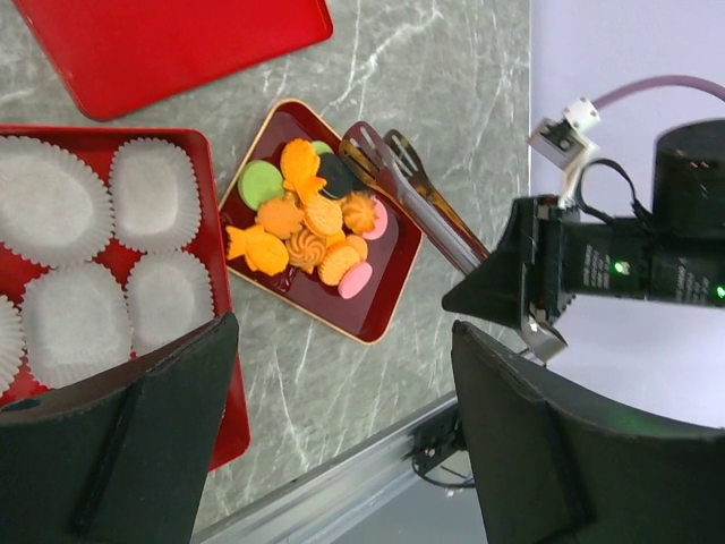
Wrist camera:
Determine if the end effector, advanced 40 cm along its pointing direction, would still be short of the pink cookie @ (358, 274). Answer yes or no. no
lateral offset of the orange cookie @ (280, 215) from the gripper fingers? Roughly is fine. Close to 7 cm left.
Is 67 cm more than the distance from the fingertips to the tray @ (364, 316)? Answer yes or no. yes
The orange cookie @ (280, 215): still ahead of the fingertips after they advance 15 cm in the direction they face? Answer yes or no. yes
